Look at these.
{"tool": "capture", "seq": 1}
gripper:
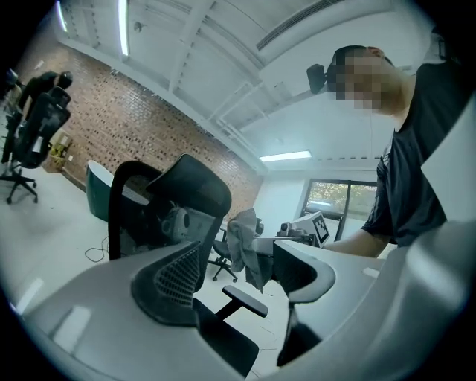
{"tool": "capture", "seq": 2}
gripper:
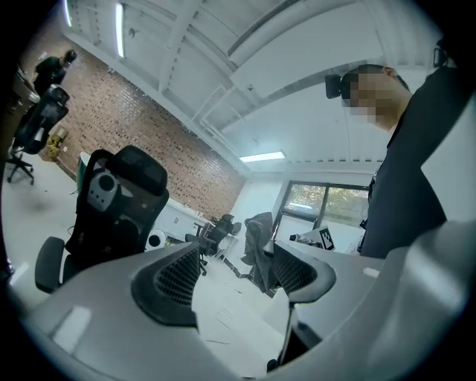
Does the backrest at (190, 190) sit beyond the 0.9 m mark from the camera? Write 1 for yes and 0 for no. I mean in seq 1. 0
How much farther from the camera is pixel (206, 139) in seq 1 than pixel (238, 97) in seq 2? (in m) 0.79 m.
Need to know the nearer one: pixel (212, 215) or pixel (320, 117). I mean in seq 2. Pixel (320, 117).
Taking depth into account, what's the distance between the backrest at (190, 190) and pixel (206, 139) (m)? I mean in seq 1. 2.44 m.
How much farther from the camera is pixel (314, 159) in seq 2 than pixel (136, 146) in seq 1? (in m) 0.47 m.
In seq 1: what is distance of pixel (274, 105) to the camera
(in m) 1.61 m.
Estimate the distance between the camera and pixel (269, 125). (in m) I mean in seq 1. 2.03 m.
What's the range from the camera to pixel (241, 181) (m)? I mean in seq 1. 3.13 m.
